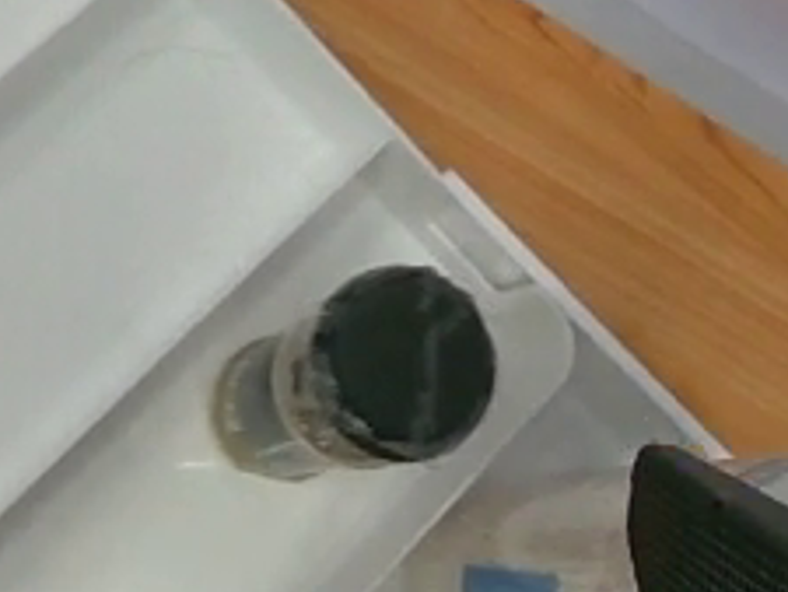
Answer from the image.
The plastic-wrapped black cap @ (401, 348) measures 36mm across.
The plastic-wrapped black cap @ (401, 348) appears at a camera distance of 280mm.
